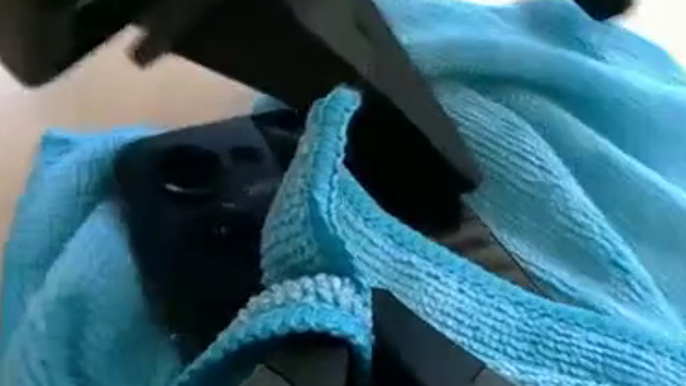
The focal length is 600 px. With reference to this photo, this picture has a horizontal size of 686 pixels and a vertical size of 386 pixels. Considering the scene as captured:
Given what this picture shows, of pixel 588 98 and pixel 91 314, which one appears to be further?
pixel 588 98

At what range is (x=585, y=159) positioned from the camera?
0.168m

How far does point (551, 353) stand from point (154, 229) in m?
0.086

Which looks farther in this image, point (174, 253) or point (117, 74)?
point (117, 74)

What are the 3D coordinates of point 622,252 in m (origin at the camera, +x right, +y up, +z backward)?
(0.065, -0.014, -0.143)

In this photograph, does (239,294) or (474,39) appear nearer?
(239,294)

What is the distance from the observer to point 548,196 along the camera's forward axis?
0.495 ft

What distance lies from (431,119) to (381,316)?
0.063m

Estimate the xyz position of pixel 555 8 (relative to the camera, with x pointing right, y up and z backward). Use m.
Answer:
(0.071, 0.062, -0.207)

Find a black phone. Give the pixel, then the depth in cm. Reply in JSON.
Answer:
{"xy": [204, 202], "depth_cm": 13.0}

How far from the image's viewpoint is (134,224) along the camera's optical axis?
129 mm

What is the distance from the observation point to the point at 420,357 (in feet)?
0.250

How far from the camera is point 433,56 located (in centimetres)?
18.3

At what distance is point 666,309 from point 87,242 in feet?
0.427

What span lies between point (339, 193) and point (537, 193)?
0.060 m

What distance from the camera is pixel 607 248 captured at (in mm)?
143

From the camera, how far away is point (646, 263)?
0.500 feet

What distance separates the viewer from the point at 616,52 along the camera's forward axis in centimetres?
19.9
